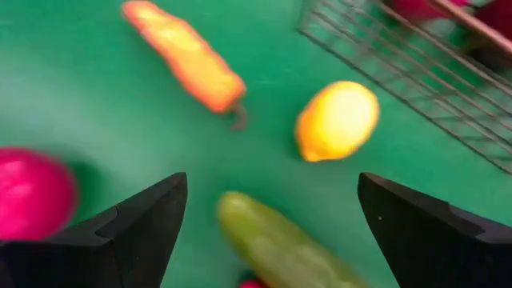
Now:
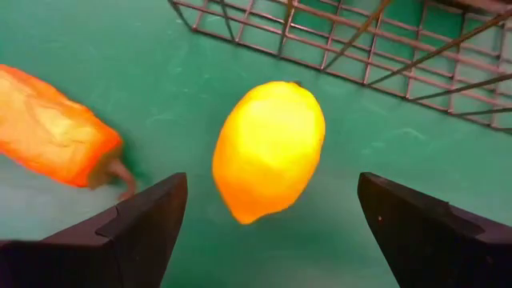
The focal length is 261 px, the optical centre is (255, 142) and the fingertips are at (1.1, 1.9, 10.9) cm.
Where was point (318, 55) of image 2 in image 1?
[378, 71]
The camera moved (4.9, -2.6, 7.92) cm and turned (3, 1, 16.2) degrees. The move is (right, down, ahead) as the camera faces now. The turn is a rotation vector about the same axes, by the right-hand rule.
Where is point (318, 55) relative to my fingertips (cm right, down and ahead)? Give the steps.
Same point in image 1: (378, 71)
Lens distortion: small
Without the rotation = (378, 71) rotated by (-3, -1, -16.2) degrees = (349, 56)
Disparity in x = 349 − 318 = 31 px
Pixels from centre = 349 − 255 = 94 px
Depth = (focal length × move right − pixels from centre × move ahead) / disparity = (261 × 4.9 − 94 × 7.92) / 31 = (1278.9 − 744.48) / 31 = 534.42 / 31 = 17.2 cm
Right of the camera = (x − centre x) × depth / focal length = (318 − 255) × 17.2 / 261 = 4.2 cm
Down from the camera = (y − centre y) × depth / focal length = (55 − 142) × 17.2 / 261 = -5.7 cm
From the fingertips = (right, down, depth) − fingertips = (4.2, -5.7, 17.2) − (1.1, 1.9, 10.9) = (3.1, -7.6, 6.3) cm
Between the fingers? no
